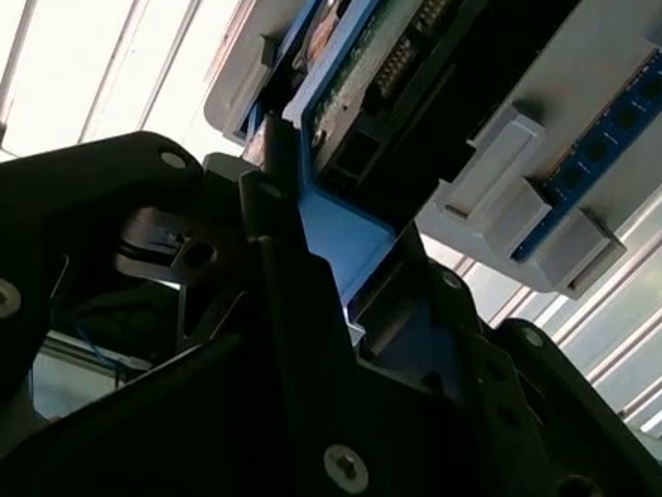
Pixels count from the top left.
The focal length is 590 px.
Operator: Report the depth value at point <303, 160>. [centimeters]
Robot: Looks like 12.4 centimeters.
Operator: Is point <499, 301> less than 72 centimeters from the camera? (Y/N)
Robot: Y
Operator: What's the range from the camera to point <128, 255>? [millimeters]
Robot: Maybe 100 millimeters.
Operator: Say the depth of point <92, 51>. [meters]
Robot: Close to 0.245 meters.
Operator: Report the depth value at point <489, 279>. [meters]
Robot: I'd say 0.324 meters.
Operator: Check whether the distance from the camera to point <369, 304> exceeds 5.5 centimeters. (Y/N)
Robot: Y
